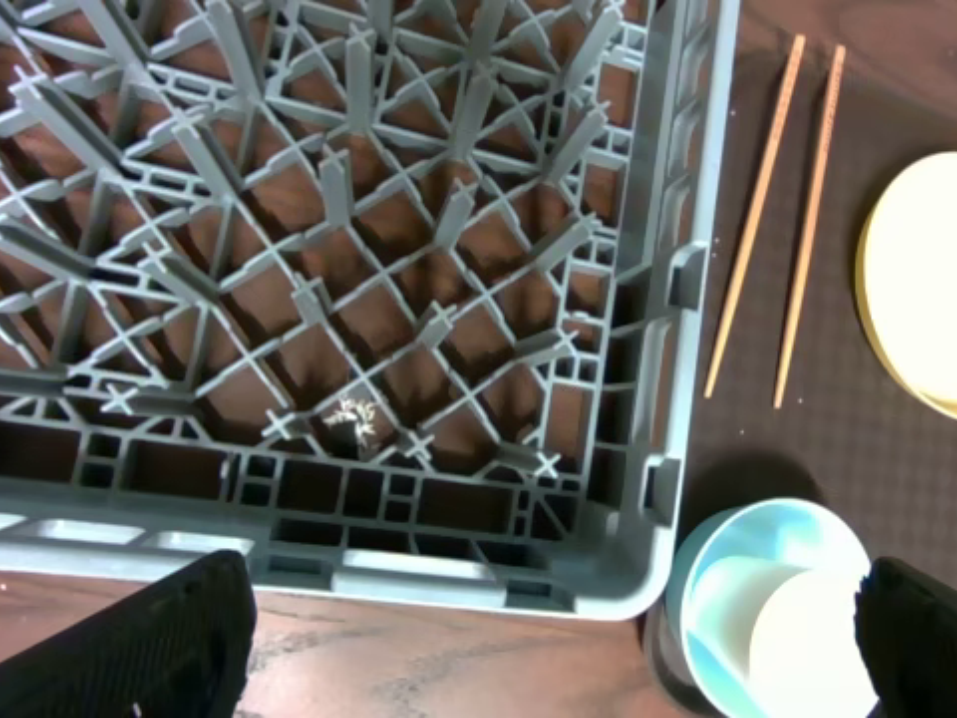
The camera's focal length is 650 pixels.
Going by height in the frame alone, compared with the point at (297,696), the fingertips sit higher.
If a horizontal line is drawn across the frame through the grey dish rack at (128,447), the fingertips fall below it.
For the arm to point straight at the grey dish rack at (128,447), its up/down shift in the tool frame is 92 mm down.
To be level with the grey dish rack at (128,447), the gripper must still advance 174 mm.
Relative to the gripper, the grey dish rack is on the left.
